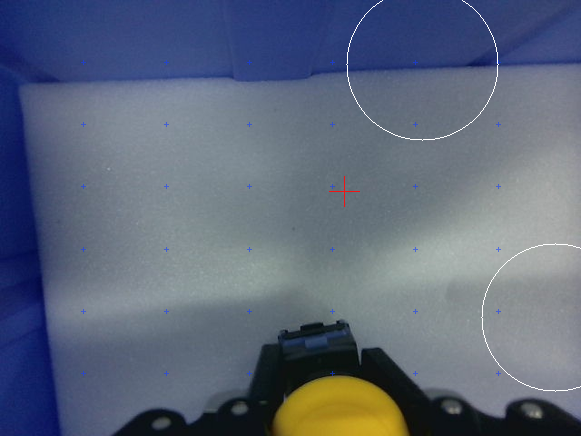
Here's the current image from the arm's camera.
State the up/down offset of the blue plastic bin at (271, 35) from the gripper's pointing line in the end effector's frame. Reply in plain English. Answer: Roughly 12 centimetres up.
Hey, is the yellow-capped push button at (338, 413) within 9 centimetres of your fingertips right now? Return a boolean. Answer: true
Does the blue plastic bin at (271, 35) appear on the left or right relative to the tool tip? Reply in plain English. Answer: Looks like left.
